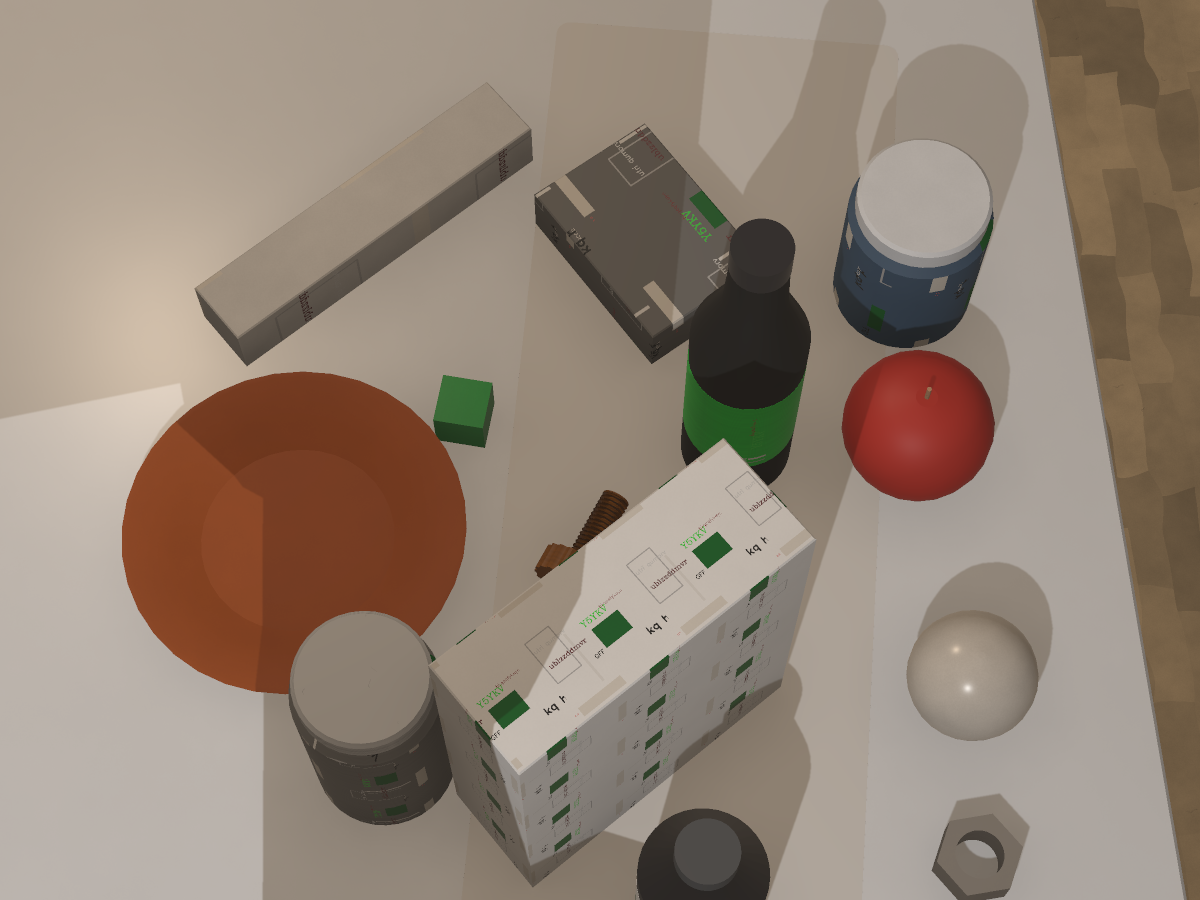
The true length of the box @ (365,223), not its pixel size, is 0.7 ft.
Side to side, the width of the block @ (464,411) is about 0.1 ft.
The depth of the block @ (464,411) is 4.1 ft.
